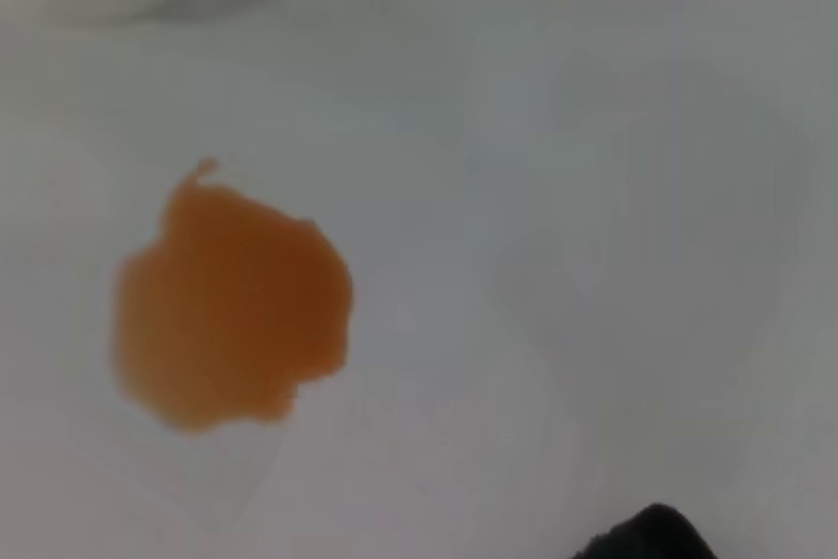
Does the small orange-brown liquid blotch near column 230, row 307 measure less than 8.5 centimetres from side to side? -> Yes.
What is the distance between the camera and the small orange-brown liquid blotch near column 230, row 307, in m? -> Depth: 0.287 metres.
